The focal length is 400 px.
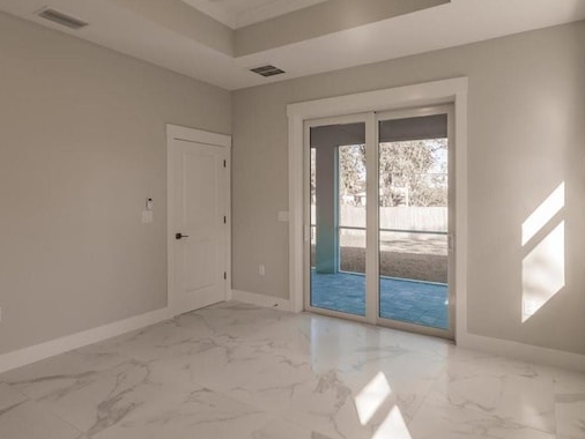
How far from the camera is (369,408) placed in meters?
2.53

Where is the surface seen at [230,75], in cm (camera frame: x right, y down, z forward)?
(-67, -158, 435)

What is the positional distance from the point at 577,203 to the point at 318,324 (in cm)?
254

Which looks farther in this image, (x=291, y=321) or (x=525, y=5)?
(x=291, y=321)

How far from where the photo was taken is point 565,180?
3.01m

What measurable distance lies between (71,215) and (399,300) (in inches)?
125

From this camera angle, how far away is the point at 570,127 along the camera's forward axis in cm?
297

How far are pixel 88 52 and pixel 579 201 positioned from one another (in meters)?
4.21

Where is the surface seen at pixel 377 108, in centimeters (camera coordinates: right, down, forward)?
(86, -113, 398)

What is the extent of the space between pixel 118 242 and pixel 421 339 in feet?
9.79

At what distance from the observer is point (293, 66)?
4030 mm

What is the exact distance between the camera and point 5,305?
3098 millimetres

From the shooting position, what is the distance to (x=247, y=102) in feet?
16.0

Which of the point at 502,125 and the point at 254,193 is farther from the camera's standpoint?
the point at 254,193

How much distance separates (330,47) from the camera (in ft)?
11.6

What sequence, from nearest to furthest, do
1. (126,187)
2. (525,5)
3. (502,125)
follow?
(525,5)
(502,125)
(126,187)

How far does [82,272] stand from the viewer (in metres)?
3.58

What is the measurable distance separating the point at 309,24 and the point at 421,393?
9.76 ft

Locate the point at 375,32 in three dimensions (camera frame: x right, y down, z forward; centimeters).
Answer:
(68, -153, 320)

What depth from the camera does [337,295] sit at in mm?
4539

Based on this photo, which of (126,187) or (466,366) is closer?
(466,366)

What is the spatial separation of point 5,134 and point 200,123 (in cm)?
199

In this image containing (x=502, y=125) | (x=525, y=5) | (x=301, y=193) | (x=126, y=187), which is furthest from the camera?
(x=301, y=193)
